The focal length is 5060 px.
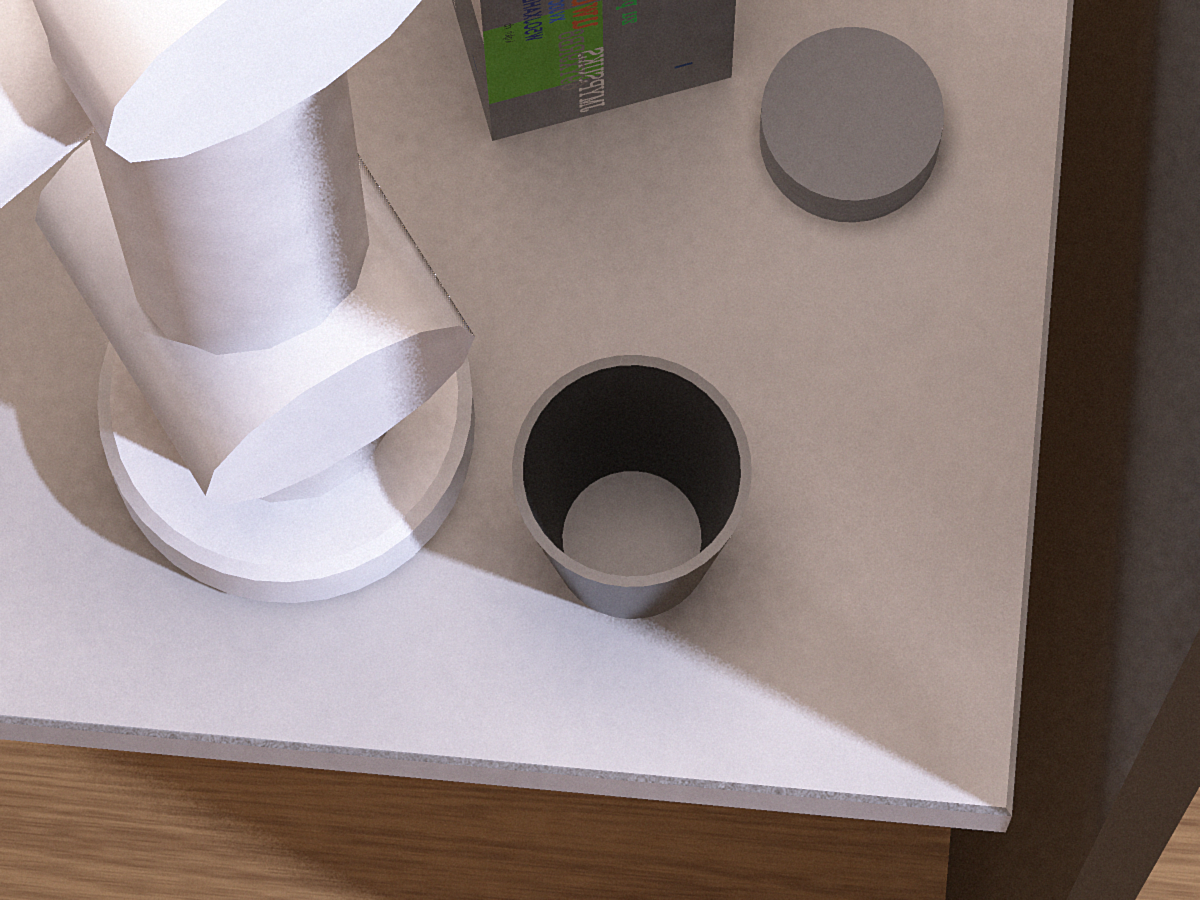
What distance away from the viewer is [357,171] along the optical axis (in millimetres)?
1263

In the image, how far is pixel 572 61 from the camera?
1477 millimetres

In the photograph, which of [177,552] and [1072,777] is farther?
[1072,777]

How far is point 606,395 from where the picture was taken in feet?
4.725

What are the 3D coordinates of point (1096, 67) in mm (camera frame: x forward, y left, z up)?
(1772, -174, 134)

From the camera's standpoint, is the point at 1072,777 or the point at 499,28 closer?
the point at 499,28

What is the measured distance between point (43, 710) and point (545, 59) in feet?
0.790

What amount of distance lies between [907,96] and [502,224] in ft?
0.418

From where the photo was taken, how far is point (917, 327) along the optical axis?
1512mm

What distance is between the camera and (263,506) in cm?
146.3

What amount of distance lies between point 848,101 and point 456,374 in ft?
0.478

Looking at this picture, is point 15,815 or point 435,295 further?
point 15,815

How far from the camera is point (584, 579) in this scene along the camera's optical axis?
1412 millimetres

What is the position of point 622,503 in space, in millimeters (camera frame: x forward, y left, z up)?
(1495, -7, -16)

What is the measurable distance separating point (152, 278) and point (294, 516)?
0.203 metres

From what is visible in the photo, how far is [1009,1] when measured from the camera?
5.046ft

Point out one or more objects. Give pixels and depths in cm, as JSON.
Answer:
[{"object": "cylinder", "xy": [851, 124], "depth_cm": 150.5}]

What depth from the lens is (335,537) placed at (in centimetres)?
146.1
